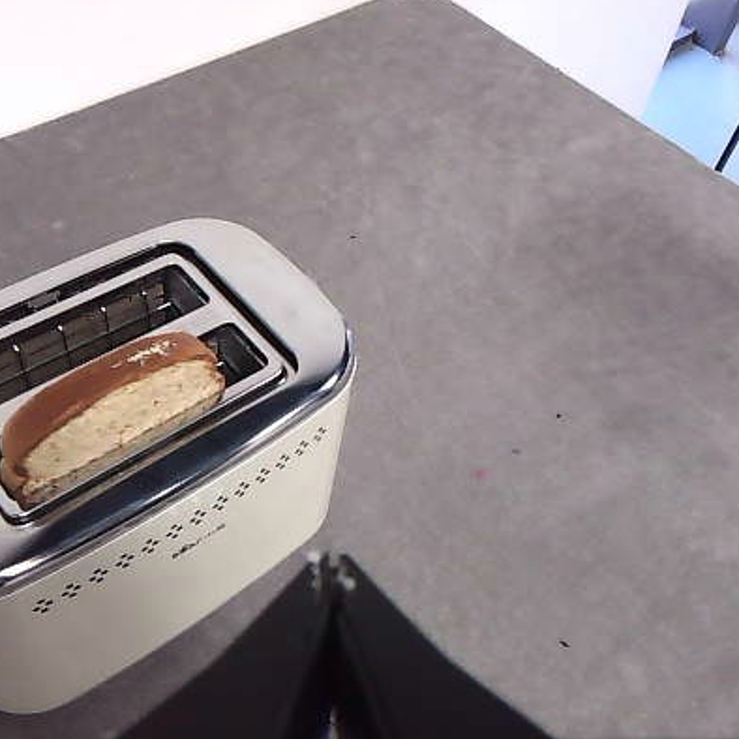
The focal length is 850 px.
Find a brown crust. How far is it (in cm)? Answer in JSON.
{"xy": [68, 396], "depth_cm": 35.6}
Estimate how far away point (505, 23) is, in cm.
129.5
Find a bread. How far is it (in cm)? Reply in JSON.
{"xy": [119, 402], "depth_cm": 36.3}
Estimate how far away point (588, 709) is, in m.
0.532
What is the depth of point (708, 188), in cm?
87.9
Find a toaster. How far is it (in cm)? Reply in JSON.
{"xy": [40, 599], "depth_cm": 38.2}
